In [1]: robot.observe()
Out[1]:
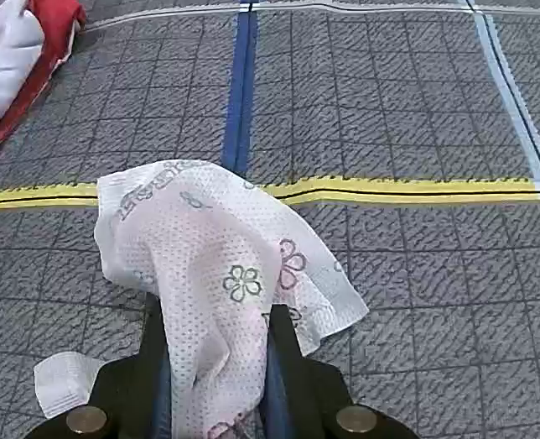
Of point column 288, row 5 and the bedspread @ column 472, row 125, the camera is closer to the bedspread @ column 472, row 125.
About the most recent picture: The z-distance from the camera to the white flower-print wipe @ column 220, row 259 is 4.2 inches.
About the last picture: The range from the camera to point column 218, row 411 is 3.9 inches.
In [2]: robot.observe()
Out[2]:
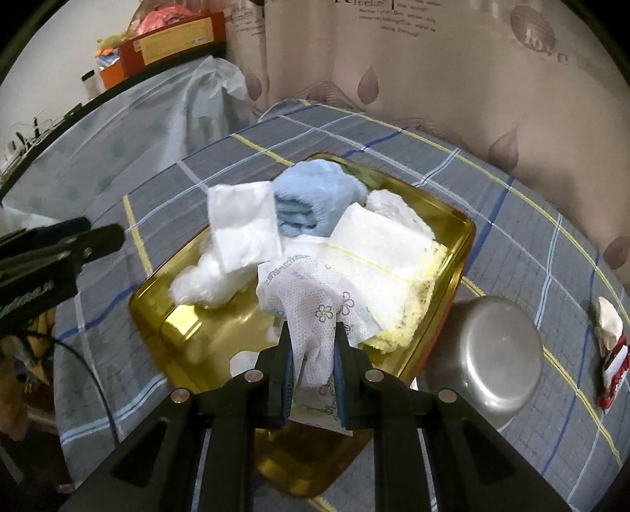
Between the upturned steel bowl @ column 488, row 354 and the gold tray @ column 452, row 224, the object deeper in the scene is the gold tray.
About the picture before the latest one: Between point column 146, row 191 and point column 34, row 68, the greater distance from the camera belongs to point column 34, row 68.
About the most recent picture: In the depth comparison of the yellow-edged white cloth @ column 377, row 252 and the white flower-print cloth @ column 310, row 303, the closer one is the white flower-print cloth.
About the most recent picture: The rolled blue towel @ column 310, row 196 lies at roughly 6.4 inches from the camera.
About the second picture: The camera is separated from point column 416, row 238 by 5.6 inches.
